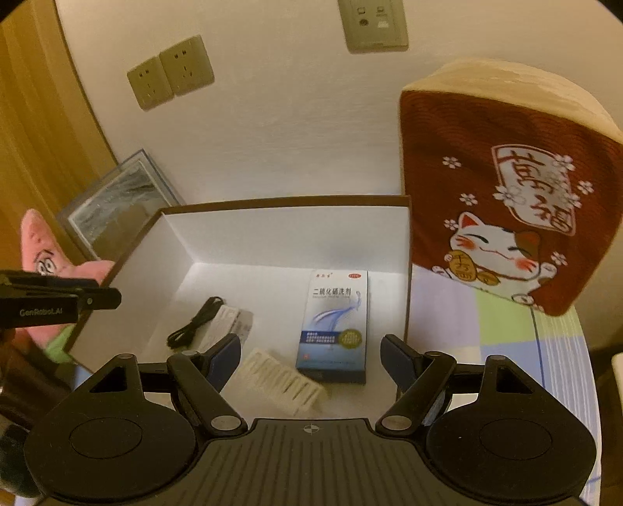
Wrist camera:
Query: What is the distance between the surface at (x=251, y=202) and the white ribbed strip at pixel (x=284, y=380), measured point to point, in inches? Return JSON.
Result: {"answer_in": 7.8}
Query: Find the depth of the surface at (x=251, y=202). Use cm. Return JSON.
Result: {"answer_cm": 32.5}
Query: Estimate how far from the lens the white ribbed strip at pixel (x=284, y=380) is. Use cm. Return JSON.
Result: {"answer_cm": 24.9}
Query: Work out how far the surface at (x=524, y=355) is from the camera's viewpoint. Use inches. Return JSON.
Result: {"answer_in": 9.4}
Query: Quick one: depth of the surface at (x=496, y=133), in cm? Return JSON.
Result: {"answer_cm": 18.1}
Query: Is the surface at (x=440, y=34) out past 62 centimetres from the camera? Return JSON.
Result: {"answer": false}
